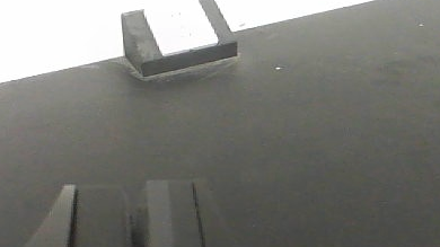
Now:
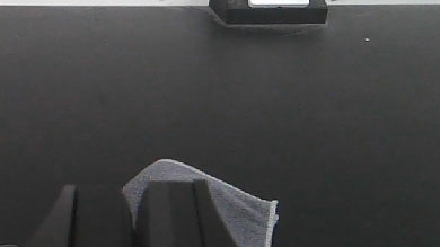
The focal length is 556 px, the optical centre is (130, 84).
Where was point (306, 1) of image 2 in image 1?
[215, 40]
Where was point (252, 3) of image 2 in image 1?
[164, 53]
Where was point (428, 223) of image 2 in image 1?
out of view
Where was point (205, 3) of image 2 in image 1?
[120, 55]
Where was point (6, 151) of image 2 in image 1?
out of view
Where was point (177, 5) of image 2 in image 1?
[93, 62]
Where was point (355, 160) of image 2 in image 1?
[287, 224]
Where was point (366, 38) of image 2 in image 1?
[278, 66]
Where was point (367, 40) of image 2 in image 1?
[279, 68]
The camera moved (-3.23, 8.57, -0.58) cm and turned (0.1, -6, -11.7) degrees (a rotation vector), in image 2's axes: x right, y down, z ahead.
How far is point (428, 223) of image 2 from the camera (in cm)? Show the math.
In image 1: out of view, so can't triangulate
Depth by eye ≈ 39.3 cm
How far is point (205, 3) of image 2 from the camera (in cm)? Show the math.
In image 1: (120, 55)
Lens distortion: small
Corrected for the turn = (120, 55) rotated by (-0.1, 6, 11.7) degrees = (184, 60)
Shift in y = 60 − 3 = 57 px
Pixels from centre = 60 − 84 = -24 px
Depth = (focal length × move down − pixels from centre × move ahead) / shift = (556 × 8.57 − (-24) × (-0.58)) / 57 = (4764.92 − 13.92) / 57 = 4751 / 57 = 83.4 cm
